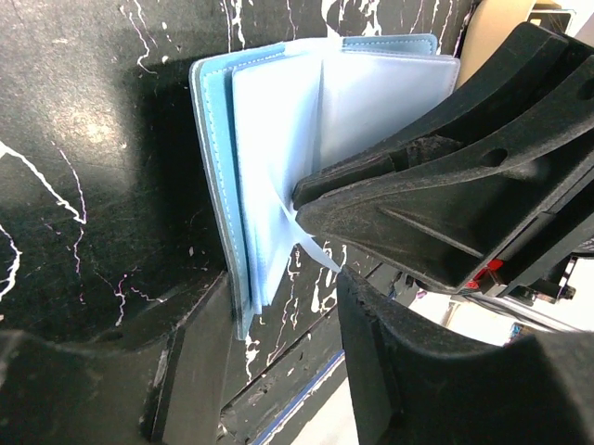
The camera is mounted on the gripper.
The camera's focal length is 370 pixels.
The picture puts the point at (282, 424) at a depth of 28.5 centimeters.
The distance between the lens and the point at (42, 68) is 8.8 centimeters.
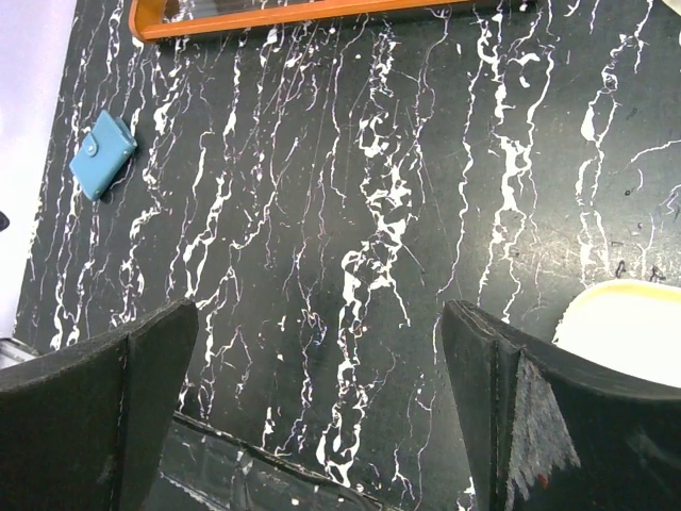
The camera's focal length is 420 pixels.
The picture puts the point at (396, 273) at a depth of 38.0 centimeters.
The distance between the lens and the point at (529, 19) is 35.1 centimeters.
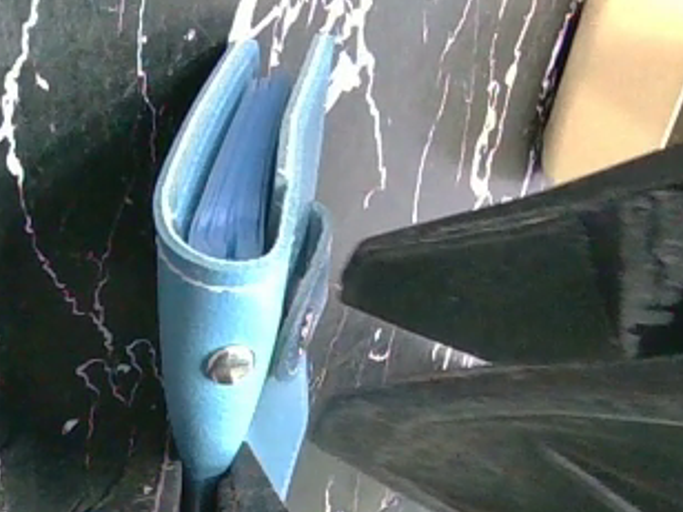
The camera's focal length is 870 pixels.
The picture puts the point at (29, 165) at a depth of 12.4 centimeters.
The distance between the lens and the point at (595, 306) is 18.3 centimeters.
